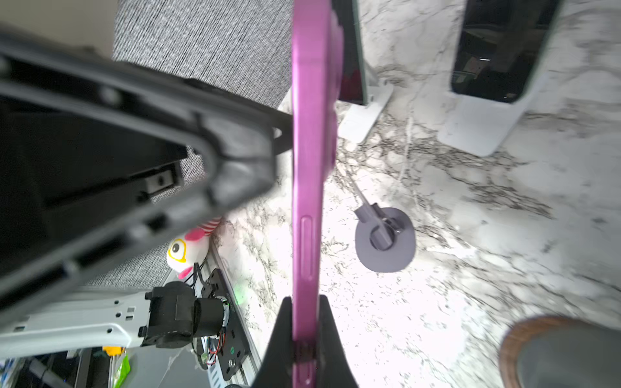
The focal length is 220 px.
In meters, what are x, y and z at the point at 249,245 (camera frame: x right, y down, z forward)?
(-0.121, 0.121, 0.495)

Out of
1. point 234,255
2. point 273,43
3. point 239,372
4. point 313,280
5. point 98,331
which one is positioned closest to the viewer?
point 313,280

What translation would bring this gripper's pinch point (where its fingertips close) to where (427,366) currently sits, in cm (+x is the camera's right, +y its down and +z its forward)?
(13.2, 12.6, 13.6)

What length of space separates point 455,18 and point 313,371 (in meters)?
0.494

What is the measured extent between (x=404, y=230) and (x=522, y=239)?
4.40 inches

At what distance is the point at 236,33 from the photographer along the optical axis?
1.817 ft

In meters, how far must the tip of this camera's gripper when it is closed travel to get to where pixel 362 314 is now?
0.235

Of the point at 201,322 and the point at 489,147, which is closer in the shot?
the point at 489,147

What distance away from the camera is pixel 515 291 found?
21.0 centimetres

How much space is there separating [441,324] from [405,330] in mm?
40

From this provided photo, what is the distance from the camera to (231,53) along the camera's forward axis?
1.856 feet

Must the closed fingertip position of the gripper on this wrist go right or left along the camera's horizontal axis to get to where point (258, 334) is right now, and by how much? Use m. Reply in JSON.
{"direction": "left", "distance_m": 0.079}

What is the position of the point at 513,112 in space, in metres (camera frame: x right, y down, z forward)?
(0.249, -0.083, 0.255)

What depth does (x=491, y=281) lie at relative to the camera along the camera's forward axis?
22.2 cm

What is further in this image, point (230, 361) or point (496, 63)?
point (230, 361)

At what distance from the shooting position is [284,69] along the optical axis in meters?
0.648

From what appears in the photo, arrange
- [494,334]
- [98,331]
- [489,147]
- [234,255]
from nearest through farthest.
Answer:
1. [494,334]
2. [489,147]
3. [98,331]
4. [234,255]

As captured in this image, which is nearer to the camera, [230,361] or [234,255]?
[230,361]

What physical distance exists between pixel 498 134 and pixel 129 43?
26.53 inches

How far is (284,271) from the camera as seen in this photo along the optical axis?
401 millimetres

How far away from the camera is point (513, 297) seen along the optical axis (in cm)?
20.9

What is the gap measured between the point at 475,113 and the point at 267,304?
0.426 meters

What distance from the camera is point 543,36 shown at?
17.5 cm

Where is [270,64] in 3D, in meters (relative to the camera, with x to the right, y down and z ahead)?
(-0.092, -0.331, 0.624)

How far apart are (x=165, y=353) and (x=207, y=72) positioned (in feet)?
2.230

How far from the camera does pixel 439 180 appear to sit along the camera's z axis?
0.942ft

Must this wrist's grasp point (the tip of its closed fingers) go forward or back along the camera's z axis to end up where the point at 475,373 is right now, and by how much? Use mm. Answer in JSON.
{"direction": "forward", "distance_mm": 112}
